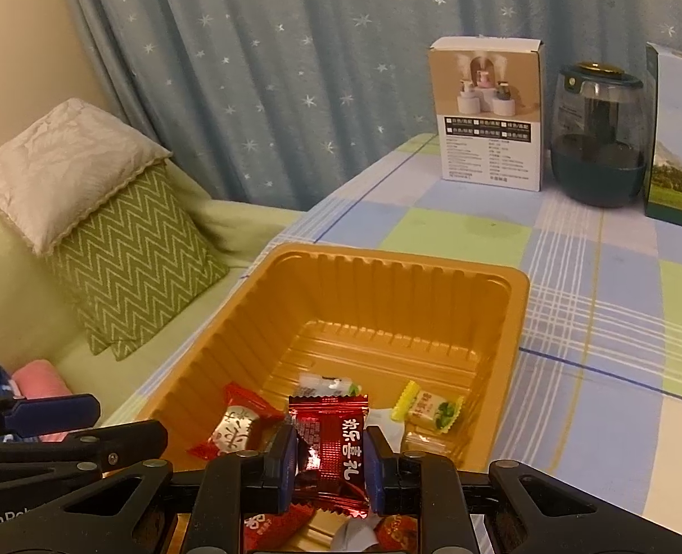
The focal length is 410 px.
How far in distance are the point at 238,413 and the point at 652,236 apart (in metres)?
0.450

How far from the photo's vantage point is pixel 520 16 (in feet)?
1.723

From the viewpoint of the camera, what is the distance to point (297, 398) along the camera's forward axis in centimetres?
15.0

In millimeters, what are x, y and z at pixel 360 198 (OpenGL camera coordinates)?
(25, 103, -544)

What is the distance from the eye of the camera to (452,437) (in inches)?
9.83

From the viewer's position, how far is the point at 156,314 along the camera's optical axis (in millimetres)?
960

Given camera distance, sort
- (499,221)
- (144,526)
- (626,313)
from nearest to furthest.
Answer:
(144,526) < (626,313) < (499,221)

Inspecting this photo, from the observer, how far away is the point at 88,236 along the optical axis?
85.3cm

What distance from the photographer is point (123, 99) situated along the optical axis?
1.115m

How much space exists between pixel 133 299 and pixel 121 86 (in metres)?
0.692

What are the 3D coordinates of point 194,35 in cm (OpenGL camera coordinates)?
(-35.2, 61.8, -88.5)

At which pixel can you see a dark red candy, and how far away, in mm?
(330, 446), 135 mm

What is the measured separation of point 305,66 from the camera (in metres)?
0.792

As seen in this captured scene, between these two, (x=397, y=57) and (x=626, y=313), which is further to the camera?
(x=397, y=57)

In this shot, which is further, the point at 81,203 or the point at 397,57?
the point at 81,203

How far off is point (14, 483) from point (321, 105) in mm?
871

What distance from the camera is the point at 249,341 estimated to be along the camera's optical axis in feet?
1.046

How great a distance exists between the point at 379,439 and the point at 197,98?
1.195 metres
